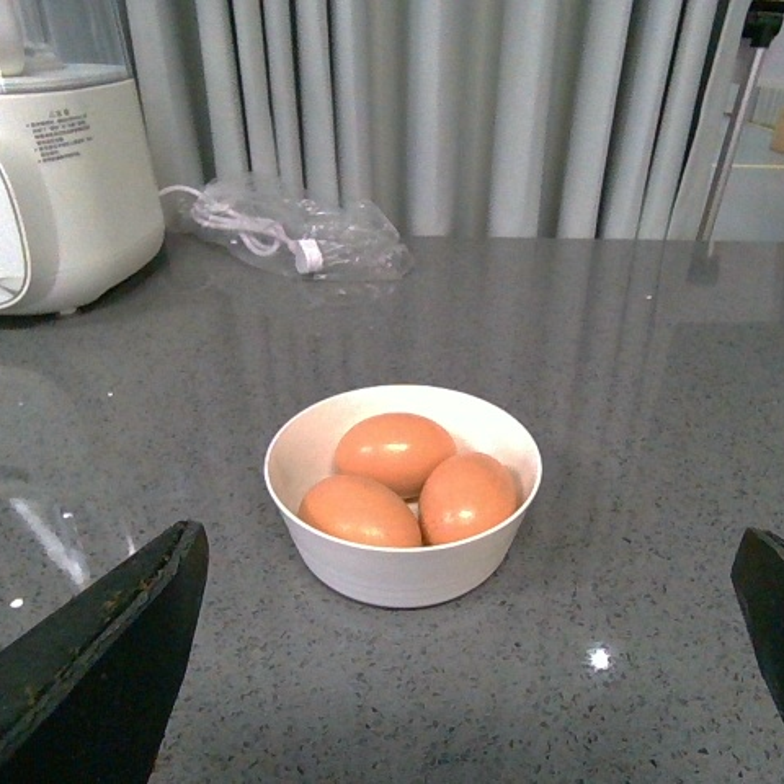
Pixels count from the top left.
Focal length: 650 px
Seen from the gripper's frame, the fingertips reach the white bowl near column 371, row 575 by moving 0.9 in to the left, 4.4 in down and 4.1 in forward.
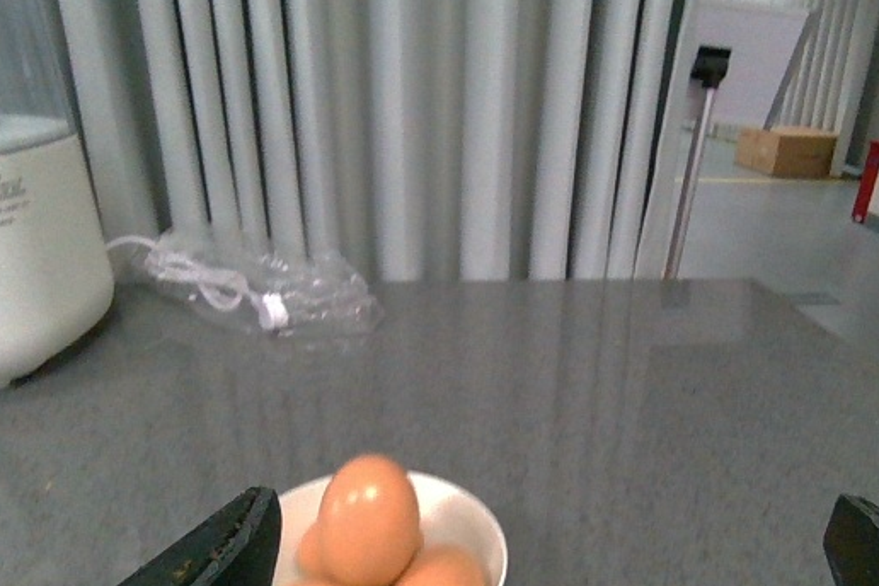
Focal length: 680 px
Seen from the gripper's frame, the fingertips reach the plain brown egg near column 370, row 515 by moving 2.2 in to the left, 4.7 in down and 5.1 in forward.
